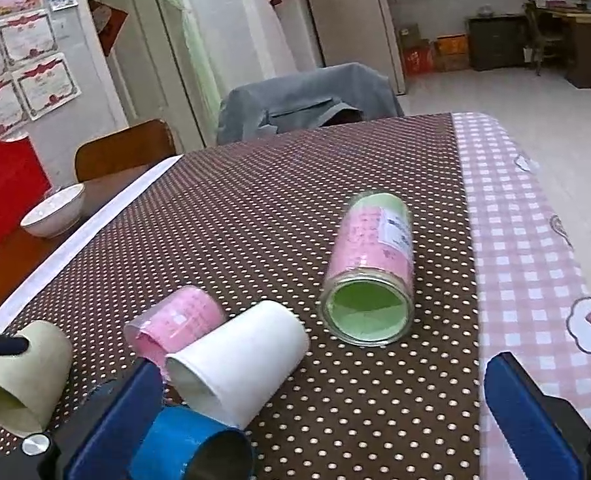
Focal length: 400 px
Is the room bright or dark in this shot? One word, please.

Bright

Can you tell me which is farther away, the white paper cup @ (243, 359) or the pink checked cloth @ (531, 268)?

The pink checked cloth.

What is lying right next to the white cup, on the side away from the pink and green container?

A small pink cup is lying beside it, with a blue cup close by as well.

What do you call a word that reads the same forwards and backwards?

A palindrome

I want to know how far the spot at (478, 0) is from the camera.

380.3 centimetres.

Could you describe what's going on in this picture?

Several cups in different colours lie on their sides on a table covered with a brown polka-dot cloth, with a pink checked strip along the right edge. Dark blue and black gripper fingers reach in from the bottom. Behind the table are a grey cloth draped over something, a white bowl and papers on the wall.

